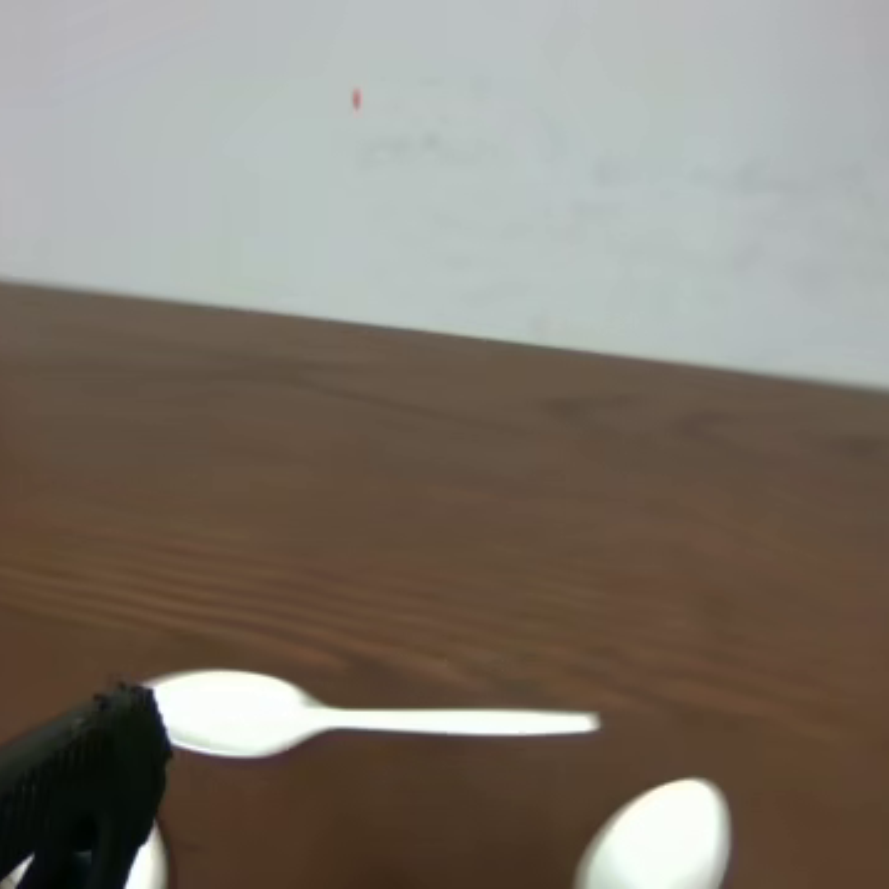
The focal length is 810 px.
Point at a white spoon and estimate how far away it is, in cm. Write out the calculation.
Location: (660, 848)
Edge pixels: (598, 833), (729, 833)
Size in pixels = 729 - 598 = 131 px
Physical size ≈ 4.3 cm
Distance = focal length * physical size / size in pixels = 810 * 4.3 / 131 = 26.6 cm
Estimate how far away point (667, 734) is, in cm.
30.9
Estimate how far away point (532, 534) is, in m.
0.41
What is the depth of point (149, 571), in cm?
36.5
